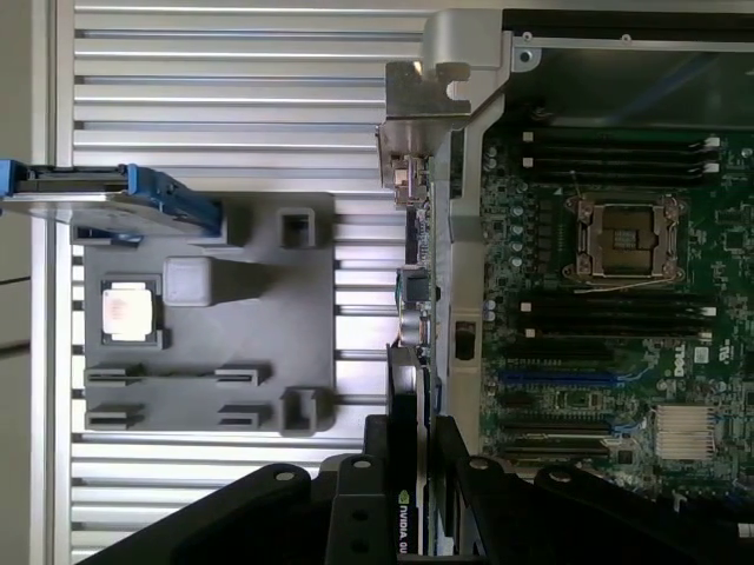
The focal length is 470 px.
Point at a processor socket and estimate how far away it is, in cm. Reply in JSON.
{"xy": [627, 236], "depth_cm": 37.8}
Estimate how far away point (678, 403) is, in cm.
38.1
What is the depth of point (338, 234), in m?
0.404
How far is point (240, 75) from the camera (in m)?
0.401
